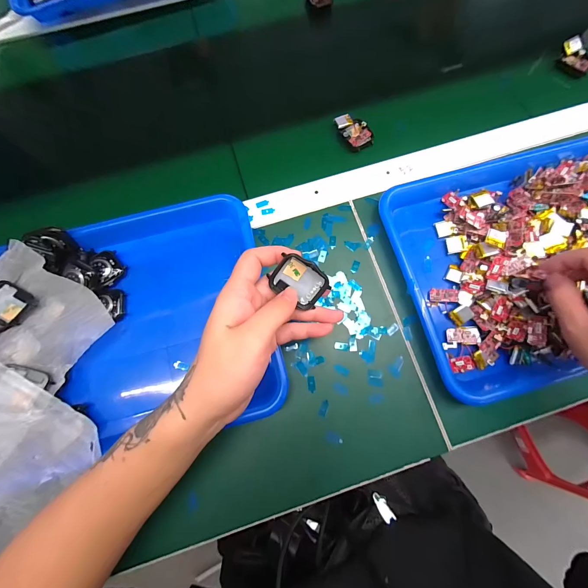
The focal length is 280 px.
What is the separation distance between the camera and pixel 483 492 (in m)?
0.938

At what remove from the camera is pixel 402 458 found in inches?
11.49

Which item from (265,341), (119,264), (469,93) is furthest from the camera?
(469,93)

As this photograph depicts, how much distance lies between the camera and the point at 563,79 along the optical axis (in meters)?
0.390

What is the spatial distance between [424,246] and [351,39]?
0.863 metres

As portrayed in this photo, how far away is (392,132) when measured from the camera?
0.471m

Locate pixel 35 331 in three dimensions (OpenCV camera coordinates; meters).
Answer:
(-0.264, 0.037, 0.293)

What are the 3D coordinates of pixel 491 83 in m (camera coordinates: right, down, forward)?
(0.292, -0.312, 0.397)

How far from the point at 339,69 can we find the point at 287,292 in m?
0.976

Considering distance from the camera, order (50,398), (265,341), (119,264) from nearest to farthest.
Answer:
(265,341) < (50,398) < (119,264)

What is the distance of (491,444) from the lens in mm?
973

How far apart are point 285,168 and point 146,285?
0.250m

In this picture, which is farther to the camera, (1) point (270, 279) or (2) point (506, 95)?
(2) point (506, 95)

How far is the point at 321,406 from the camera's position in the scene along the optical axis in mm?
307

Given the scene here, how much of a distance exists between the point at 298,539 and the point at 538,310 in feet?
1.232

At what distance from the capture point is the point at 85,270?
305mm

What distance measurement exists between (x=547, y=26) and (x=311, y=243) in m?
1.642

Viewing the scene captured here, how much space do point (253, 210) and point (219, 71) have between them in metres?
0.653

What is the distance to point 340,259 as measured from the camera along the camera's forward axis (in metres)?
0.339

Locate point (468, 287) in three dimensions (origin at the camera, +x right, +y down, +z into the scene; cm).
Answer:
(19.4, -0.8, 30.9)

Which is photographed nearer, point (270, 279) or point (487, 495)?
point (270, 279)

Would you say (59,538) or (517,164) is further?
(517,164)

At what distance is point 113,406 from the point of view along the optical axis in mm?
329
